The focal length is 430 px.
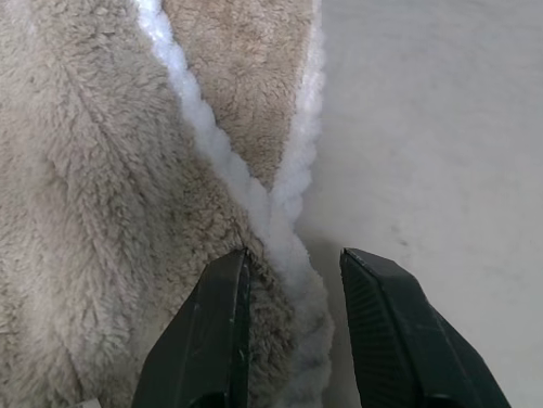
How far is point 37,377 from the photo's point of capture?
83 mm

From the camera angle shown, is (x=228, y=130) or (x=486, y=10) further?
(x=486, y=10)

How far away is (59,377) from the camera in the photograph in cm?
8.3

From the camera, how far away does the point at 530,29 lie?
155 millimetres

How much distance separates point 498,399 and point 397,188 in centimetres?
6.7

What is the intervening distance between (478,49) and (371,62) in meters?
0.041

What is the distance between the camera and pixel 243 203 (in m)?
0.103

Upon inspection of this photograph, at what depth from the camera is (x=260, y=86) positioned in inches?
4.65

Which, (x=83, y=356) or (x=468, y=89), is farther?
(x=468, y=89)

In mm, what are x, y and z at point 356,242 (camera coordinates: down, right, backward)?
(10, 21, -107)

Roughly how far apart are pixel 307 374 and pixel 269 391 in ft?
0.033

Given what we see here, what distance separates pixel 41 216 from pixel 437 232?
0.099m

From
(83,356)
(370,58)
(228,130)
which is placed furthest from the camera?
(370,58)

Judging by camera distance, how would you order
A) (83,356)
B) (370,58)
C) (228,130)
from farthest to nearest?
(370,58), (228,130), (83,356)

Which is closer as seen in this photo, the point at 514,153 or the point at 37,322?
the point at 37,322

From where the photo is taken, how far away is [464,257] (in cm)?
11.4

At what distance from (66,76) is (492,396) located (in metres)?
0.109

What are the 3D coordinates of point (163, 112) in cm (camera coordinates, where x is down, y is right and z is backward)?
(-2.2, -2.6, -10.3)

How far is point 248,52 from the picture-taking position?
11.9cm

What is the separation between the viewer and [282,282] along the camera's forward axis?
10.0 cm

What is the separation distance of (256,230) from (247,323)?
26 mm

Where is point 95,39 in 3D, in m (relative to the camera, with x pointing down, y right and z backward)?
(-0.040, -0.043, -0.104)

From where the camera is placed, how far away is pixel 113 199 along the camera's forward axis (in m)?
0.096
